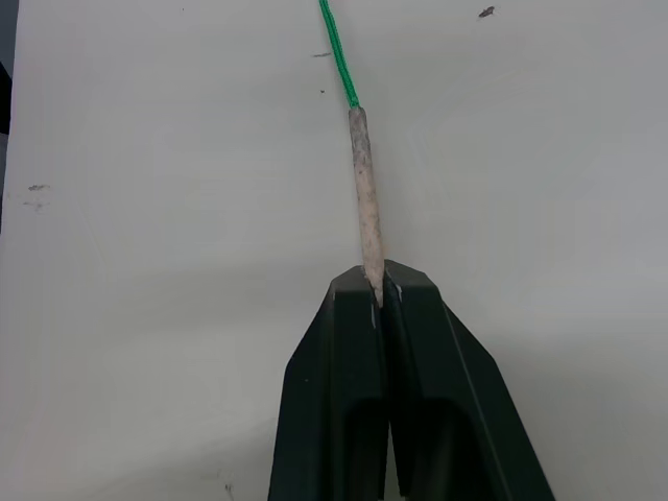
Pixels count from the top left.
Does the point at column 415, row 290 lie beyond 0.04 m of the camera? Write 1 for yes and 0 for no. 1
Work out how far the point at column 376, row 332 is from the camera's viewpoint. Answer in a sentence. The distance between the lens and the point at column 376, row 332 is 0.07 m.
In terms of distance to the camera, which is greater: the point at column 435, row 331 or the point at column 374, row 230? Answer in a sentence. Given the point at column 435, row 331 and the point at column 374, row 230, the farther one from the lens is the point at column 374, row 230.
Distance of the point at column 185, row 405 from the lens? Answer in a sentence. The distance between the camera and the point at column 185, row 405 comes out to 0.09 m.
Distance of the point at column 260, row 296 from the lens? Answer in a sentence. Relative to the camera, the point at column 260, row 296 sits at a depth of 0.10 m.
